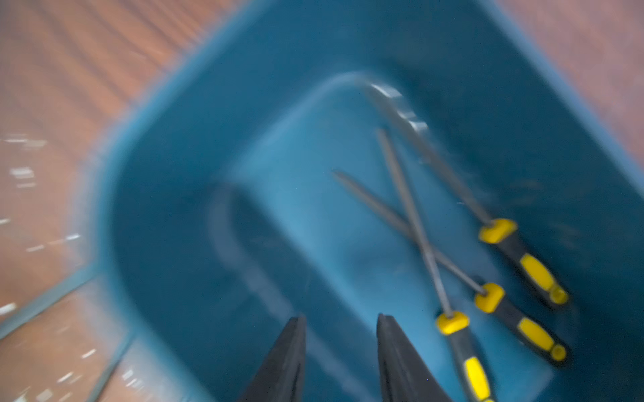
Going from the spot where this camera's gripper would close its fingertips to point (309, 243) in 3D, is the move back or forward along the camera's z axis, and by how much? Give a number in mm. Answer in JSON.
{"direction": "forward", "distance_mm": 45}

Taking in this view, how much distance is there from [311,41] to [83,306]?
0.618 feet

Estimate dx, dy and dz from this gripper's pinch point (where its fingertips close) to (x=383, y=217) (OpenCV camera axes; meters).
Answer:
(0.031, -0.042, 0.047)

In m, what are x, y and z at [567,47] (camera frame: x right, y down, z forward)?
(0.170, -0.102, 0.159)

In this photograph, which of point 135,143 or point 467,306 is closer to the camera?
point 135,143

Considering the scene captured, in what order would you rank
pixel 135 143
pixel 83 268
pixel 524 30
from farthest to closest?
pixel 524 30 → pixel 83 268 → pixel 135 143

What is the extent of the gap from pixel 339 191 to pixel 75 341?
0.579 feet

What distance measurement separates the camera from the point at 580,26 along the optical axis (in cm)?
16.0

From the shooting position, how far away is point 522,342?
0.14 meters

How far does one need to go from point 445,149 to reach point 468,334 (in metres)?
0.11

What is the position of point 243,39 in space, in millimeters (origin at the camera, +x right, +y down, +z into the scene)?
(-29, -52, 78)

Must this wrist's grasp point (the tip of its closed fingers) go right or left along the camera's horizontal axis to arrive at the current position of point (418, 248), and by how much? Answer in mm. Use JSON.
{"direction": "right", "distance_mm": 54}

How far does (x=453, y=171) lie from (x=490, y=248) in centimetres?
5.3

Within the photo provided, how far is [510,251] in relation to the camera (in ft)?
0.46

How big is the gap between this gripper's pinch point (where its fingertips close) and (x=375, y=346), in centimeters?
6.2

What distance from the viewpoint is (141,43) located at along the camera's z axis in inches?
5.54

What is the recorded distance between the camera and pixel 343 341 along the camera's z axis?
0.14 metres

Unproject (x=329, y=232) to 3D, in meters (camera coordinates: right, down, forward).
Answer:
(0.003, 0.018, 0.140)

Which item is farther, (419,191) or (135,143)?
(419,191)

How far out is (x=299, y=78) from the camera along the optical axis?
0.389 ft

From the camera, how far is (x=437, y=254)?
142mm

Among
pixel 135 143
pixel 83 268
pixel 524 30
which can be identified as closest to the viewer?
pixel 135 143

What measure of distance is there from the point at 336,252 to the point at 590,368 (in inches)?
6.36

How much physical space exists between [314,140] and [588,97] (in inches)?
7.67

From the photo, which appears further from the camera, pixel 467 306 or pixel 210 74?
pixel 467 306

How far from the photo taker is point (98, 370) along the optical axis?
133mm

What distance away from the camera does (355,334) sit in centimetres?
14.0
